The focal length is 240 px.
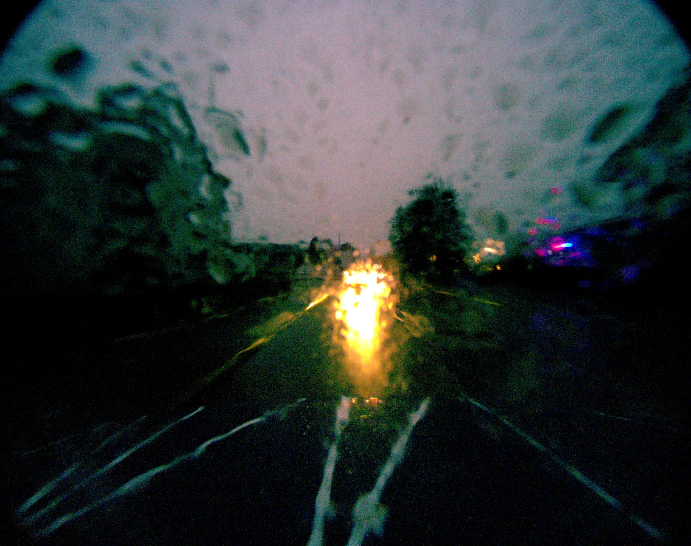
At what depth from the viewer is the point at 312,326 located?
7.70 metres

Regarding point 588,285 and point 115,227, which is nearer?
point 115,227

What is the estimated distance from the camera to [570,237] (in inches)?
656

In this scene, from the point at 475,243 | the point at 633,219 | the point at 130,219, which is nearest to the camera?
the point at 130,219

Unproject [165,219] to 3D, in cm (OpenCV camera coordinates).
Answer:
(-923, -288, 1236)

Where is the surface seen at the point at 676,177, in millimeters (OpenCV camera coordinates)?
(16424, -4905, 12079)

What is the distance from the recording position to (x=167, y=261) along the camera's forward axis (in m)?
12.4

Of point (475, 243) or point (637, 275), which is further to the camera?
point (475, 243)

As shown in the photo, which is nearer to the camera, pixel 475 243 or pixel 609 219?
pixel 609 219

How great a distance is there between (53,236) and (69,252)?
0.60m

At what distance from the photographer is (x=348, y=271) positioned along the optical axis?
73522mm

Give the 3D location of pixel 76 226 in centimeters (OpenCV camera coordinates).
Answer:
(-912, -164, 817)

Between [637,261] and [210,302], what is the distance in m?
21.7

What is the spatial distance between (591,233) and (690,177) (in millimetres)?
4221

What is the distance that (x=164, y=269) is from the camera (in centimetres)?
1220

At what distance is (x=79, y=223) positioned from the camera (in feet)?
27.2

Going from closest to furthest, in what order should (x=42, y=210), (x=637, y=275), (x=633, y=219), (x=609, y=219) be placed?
1. (x=42, y=210)
2. (x=637, y=275)
3. (x=633, y=219)
4. (x=609, y=219)

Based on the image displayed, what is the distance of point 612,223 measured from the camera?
49.7 feet

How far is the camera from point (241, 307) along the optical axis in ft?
32.9

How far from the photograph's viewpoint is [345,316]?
30.7ft

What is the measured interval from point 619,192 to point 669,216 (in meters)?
3.53

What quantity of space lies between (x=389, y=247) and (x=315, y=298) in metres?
37.8

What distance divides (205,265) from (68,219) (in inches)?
326
